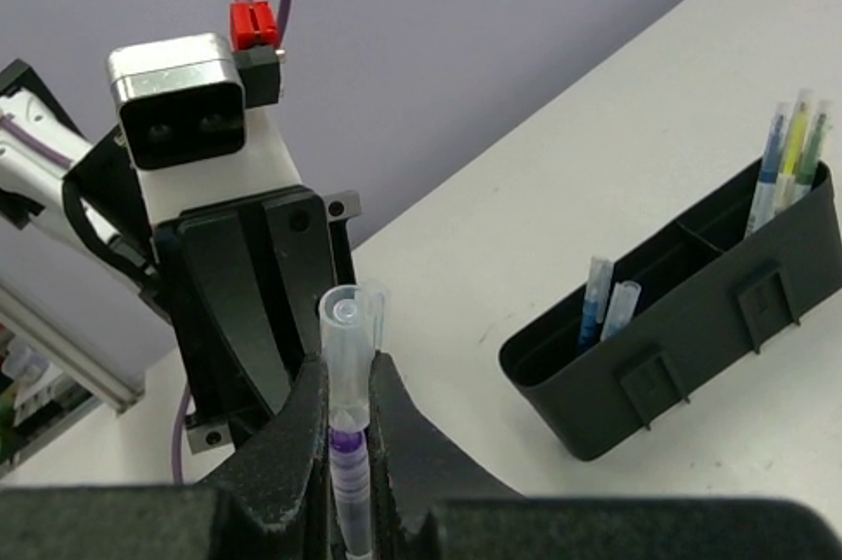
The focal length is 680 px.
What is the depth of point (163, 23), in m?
0.702
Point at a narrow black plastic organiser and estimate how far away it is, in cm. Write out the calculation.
Position in the image: (721, 292)
Endpoints: (539, 412), (833, 201)
Size in pixels = √((833 − 539)² + (412 − 201)²) = 362 px
Physical size ≈ 22.6 cm
Distance from the camera = focal length × physical size ÷ size in pixels = 680 × 22.6 ÷ 362 = 42.5 cm
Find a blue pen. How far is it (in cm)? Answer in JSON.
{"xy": [759, 215], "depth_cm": 45.1}
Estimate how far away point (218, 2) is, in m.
0.709
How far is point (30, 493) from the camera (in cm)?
3.4
